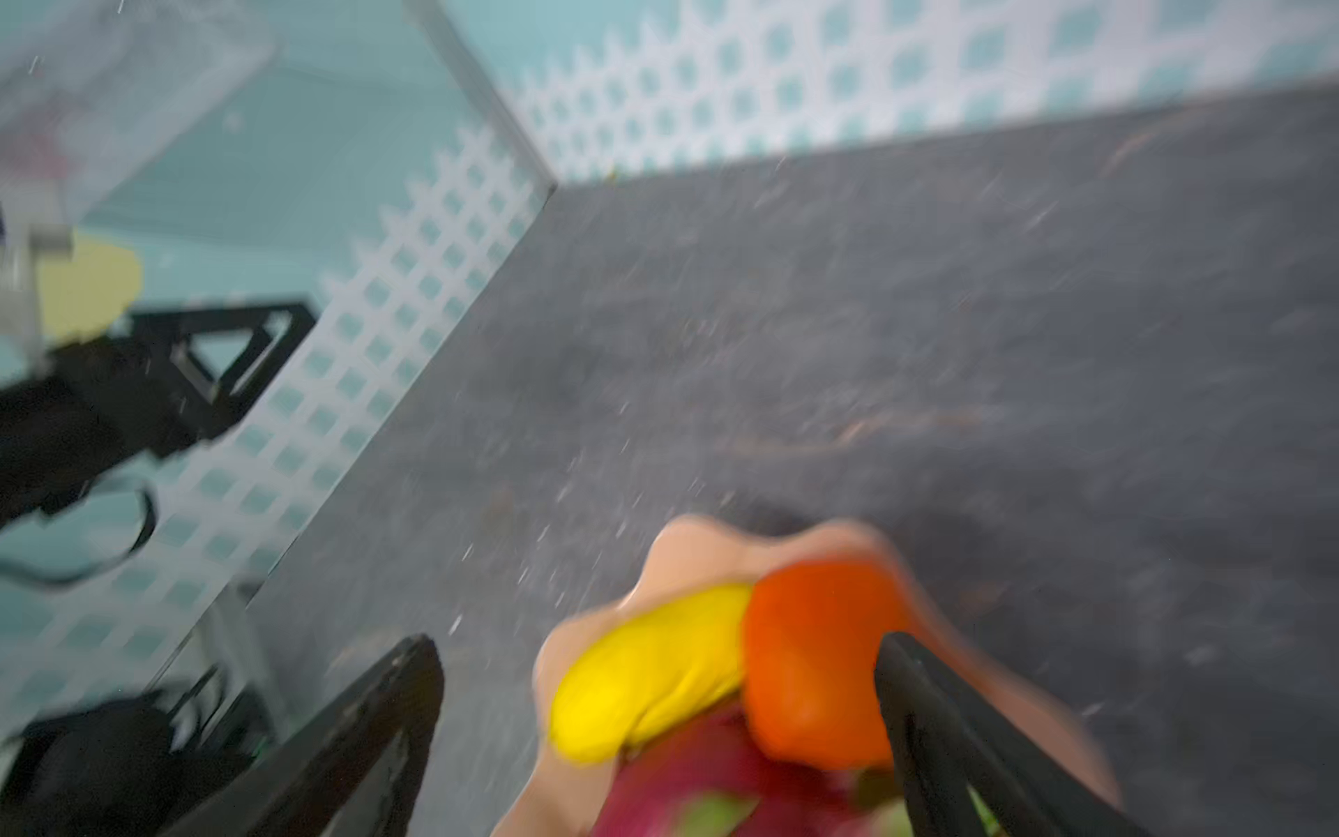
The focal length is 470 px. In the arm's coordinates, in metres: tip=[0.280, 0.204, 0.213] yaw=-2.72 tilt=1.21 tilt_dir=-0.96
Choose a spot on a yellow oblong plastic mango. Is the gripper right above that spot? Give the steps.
Yellow oblong plastic mango: pixel (662, 667)
Where the gripper would land: (791, 734)
Error right in the picture ≈ -0.060 m
Error up in the picture ≈ 0.030 m
Picture right, in the arm's axes = (cos(yaw), sin(yaw)) = (cos(-2.72), sin(-2.72)) = (-0.912, -0.409)
Picture up, in the arm's axes = (-sin(yaw), cos(yaw)) = (0.409, -0.912)
Move = error right × picture right + error up × picture up = -0.060 × (-0.912, -0.409) + 0.030 × (0.409, -0.912) = (0.067, -0.003) m
Goal = tip + move = (0.280, 0.204) + (0.067, -0.003) = (0.347, 0.201) m
Length of the move = √(0.067² + (-0.003)²) = 0.067 m
Lined up (within 0.02 m)? 0.067 ≥ 0.02, so no
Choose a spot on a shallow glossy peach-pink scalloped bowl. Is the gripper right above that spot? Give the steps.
Shallow glossy peach-pink scalloped bowl: pixel (704, 553)
Where the gripper would land: (791, 734)
Error right in the picture ≈ -0.043 m
Error up in the picture ≈ 0.086 m
Picture right, in the arm's axes = (cos(yaw), sin(yaw)) = (cos(-2.72), sin(-2.72)) = (-0.912, -0.409)
Picture up, in the arm's axes = (-sin(yaw), cos(yaw)) = (0.409, -0.912)
Move = error right × picture right + error up × picture up = -0.043 × (-0.912, -0.409) + 0.086 × (0.409, -0.912) = (0.074, -0.061) m
Goal = tip + move = (0.280, 0.204) + (0.074, -0.061) = (0.354, 0.143) m
Length of the move = √(0.074² + (-0.061)²) = 0.096 m
Lined up (within 0.02 m)? 0.096 ≥ 0.02, so no
